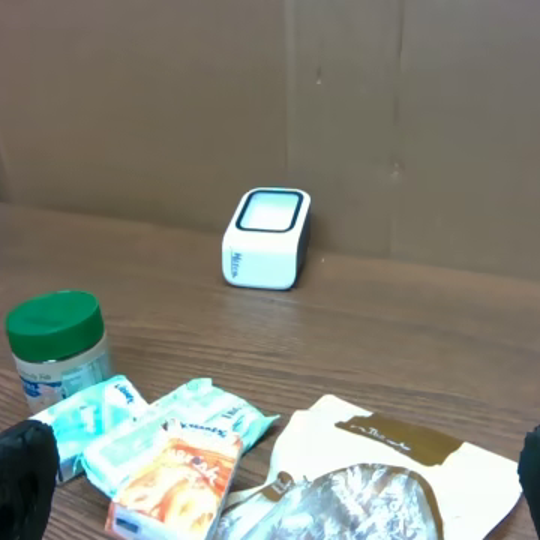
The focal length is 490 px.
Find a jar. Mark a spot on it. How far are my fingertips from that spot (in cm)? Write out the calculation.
Where the fingertips would meet: pixel (291, 446), depth ≈ 9.5 cm
Jar: pixel (54, 323), depth ≈ 34.9 cm
Forward = object depth - fingertip depth = 34.9 - 9.5 = 25.4 cm
Right of the fingertips ≈ -17.1 cm
Down from the fingertips ≈ 0.5 cm
Total distance = sqrt(forward^2 + right^2 + down^2) = sqrt(25.4^2 + (-17.1)^2 + 0.5^2) = 30.6 cm
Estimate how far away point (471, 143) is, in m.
0.554
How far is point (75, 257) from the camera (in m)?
0.680
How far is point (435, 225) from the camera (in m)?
0.610
